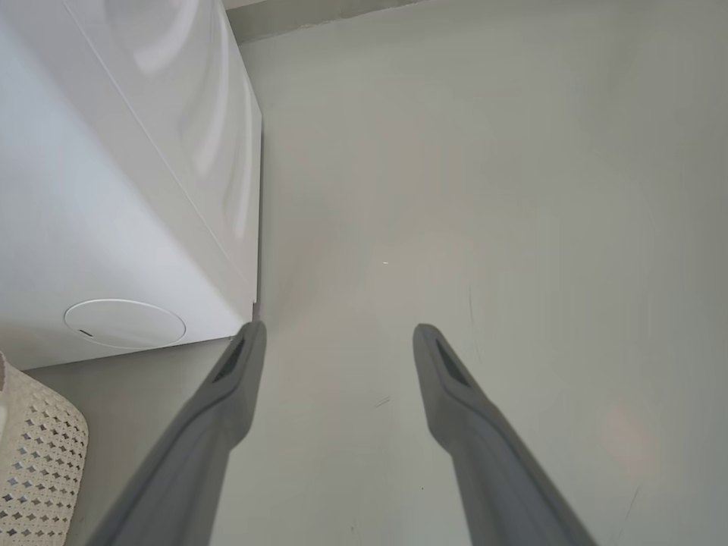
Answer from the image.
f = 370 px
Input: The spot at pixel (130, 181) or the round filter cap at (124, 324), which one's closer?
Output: spot at pixel (130, 181)
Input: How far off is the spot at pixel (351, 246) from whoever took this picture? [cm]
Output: 44.8
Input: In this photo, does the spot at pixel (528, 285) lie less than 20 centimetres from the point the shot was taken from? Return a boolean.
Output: false
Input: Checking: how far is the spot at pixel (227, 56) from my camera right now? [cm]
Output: 43.7
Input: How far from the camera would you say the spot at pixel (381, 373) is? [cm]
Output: 36.1
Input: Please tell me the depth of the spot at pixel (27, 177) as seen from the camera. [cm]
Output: 18.8
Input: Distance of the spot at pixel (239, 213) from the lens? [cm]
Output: 39.5
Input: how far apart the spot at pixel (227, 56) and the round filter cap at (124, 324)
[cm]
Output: 34.0
